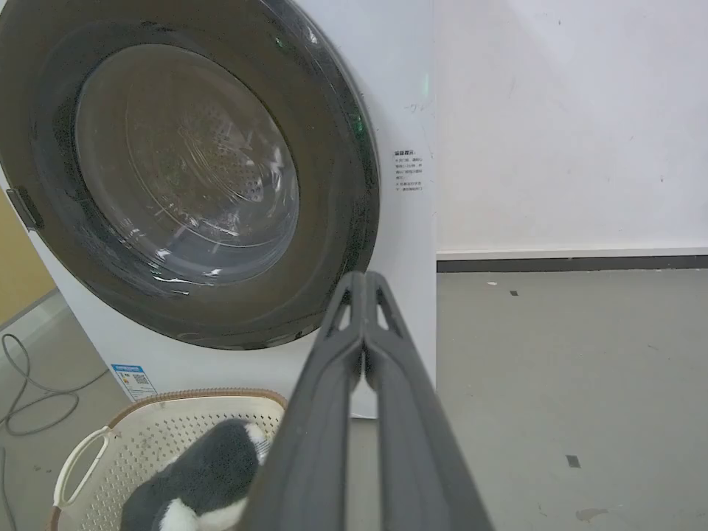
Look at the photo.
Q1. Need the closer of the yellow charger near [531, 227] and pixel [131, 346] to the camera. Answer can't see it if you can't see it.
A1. can't see it

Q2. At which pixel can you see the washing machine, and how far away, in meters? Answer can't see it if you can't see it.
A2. [407, 220], 0.428 m

